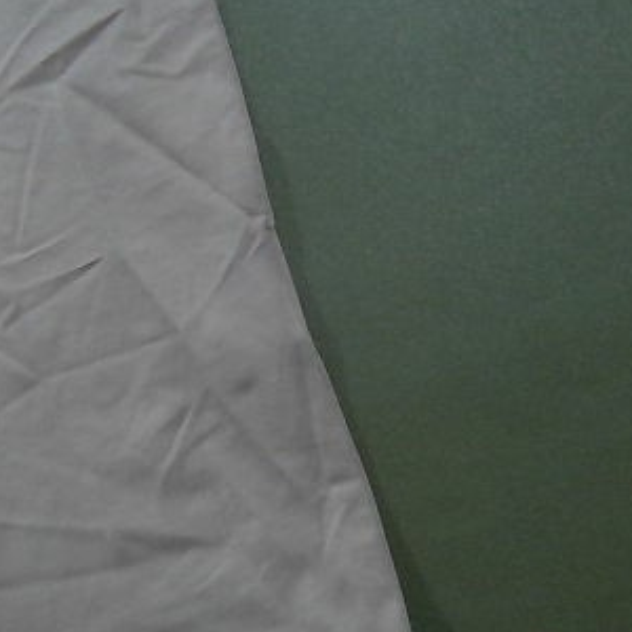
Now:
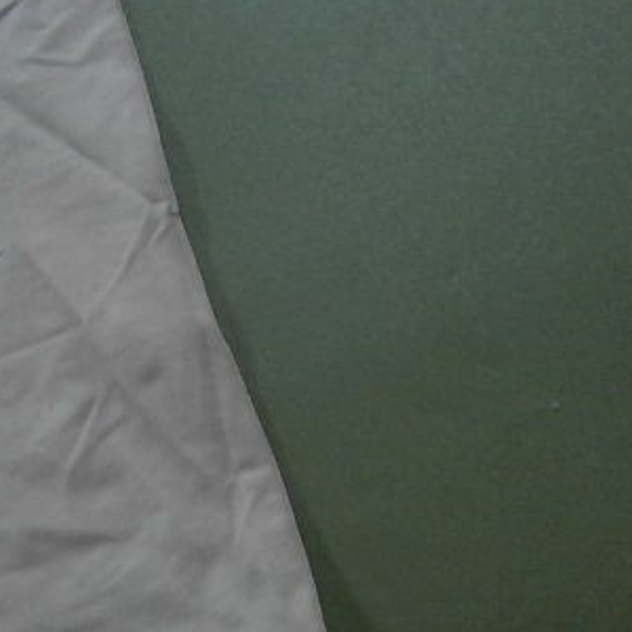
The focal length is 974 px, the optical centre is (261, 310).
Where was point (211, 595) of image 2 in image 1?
[300, 603]
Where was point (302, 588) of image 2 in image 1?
[391, 602]
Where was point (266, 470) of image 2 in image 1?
[357, 485]
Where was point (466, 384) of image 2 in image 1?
[558, 408]
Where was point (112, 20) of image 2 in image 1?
[212, 33]
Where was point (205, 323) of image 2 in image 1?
[299, 337]
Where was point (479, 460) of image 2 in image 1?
[569, 483]
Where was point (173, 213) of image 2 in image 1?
[269, 227]
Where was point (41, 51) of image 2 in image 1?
[141, 62]
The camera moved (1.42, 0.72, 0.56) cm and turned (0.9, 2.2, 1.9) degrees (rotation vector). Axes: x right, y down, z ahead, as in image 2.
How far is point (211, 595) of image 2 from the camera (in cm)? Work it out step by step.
Same point in image 1: (300, 603)
Lens distortion: small
With the camera's turn undone = (300, 603) rotated by (-0.9, -2.2, -1.9) degrees = (273, 619)
Disparity in x = 273 − 211 = 62 px
Pixels from centre = 273 − 261 = 12 px
Depth = (focal length × move right − pixels from centre × move ahead) / disparity = (974 × 1.42 − 12 × 0.56) / 62 = (1383.08 − 6.72) / 62 = 1376.36 / 62 = 22.2 cm
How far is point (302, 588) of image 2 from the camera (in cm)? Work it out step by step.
Same point in image 1: (391, 602)
Lens distortion: small
With the camera's turn undone = (391, 602) rotated by (-0.9, -2.2, -1.9) degrees = (363, 614)
Disparity in x = 363 − 302 = 61 px
Pixels from centre = 363 − 261 = 102 px
Depth = (focal length × move right − pixels from centre × move ahead) / disparity = (974 × 1.42 − 102 × 0.56) / 61 = (1383.08 − 57.12) / 61 = 1325.96 / 61 = 21.7 cm
